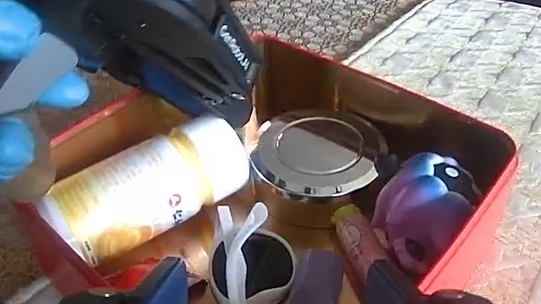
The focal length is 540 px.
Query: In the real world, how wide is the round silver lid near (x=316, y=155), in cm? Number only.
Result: 6.6
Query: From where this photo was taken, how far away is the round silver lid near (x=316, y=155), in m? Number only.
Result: 0.284
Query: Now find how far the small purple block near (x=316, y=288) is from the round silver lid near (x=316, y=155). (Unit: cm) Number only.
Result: 7.9
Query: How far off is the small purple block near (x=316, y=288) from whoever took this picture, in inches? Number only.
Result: 9.0
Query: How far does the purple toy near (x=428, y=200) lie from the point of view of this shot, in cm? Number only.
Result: 22.3
